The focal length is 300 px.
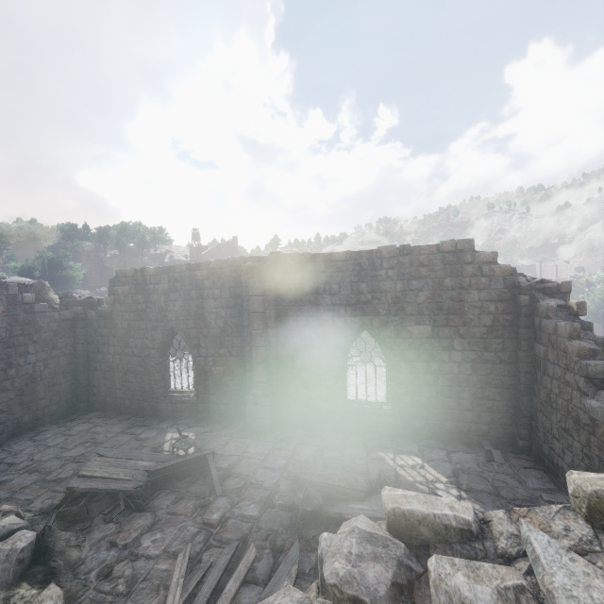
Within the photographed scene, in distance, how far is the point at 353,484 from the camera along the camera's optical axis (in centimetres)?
774

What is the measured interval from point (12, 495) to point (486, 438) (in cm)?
1479

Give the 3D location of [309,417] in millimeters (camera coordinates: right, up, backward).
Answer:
(281, -4582, -11969)

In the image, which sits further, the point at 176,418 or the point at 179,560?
the point at 176,418

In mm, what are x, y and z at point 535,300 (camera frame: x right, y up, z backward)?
(7197, 44, -9305)

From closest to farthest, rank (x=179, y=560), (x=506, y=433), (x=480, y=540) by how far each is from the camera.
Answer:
(x=480, y=540), (x=179, y=560), (x=506, y=433)

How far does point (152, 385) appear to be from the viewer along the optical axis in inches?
547

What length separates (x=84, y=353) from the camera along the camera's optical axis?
14.7m

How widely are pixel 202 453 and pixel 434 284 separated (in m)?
9.29

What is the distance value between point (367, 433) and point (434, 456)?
7.99 ft

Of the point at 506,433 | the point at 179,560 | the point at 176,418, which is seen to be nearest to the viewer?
the point at 179,560

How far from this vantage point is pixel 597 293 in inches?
1442

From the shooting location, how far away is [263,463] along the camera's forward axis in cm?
966

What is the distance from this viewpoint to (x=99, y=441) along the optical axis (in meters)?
11.8

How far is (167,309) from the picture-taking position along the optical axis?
1337cm

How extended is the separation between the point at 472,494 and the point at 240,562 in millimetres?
6000

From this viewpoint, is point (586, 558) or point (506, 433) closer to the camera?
point (586, 558)

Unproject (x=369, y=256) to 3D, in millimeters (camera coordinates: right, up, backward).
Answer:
(2453, 1664, -10977)

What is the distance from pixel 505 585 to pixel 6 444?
1655 cm

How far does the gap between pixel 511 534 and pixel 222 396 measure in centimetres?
1234

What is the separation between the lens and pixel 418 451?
10.0 meters

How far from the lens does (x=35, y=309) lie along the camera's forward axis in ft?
42.8

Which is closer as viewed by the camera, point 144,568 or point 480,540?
point 480,540
